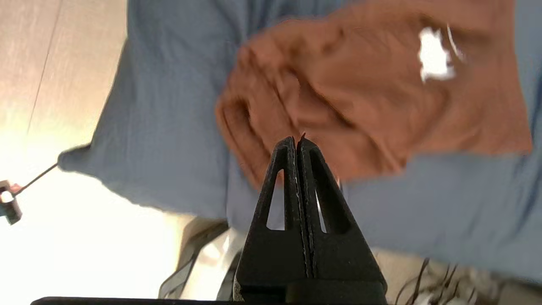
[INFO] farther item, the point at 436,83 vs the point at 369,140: point at 436,83
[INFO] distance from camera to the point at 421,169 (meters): 0.407
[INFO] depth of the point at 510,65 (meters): 0.422
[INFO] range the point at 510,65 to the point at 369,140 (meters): 0.299
